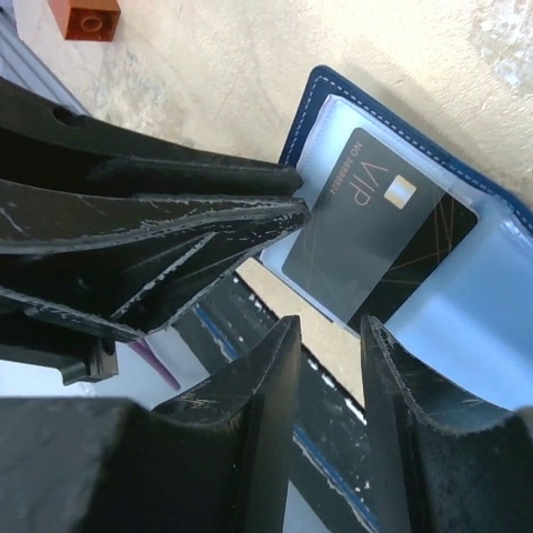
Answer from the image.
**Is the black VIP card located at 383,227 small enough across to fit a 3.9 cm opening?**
no

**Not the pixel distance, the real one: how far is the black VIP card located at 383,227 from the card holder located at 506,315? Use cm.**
5.4 cm

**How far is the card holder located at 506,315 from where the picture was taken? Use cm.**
14.7 cm

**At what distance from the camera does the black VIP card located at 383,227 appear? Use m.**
0.167 m

